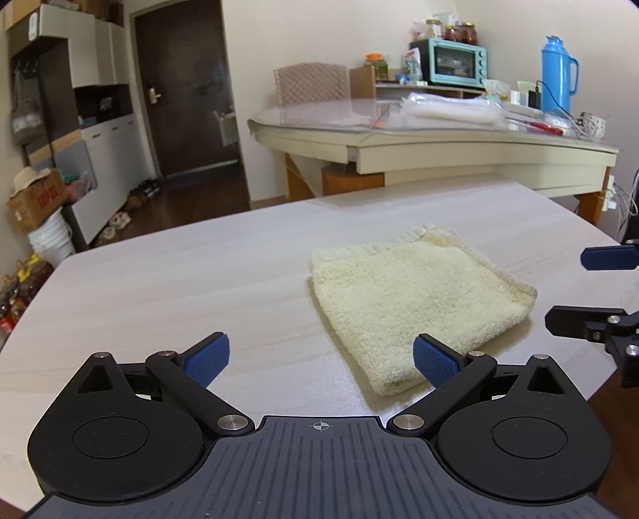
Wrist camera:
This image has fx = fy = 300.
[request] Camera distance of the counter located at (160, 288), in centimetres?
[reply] 26.8 centimetres
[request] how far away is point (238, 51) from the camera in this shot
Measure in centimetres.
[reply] 138.0 centimetres
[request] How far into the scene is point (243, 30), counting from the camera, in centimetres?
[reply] 130.9 centimetres
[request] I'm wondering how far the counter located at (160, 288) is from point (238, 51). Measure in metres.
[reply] 1.711 metres
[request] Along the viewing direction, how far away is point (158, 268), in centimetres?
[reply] 30.0 centimetres
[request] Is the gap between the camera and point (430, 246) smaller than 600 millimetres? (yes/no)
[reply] Yes
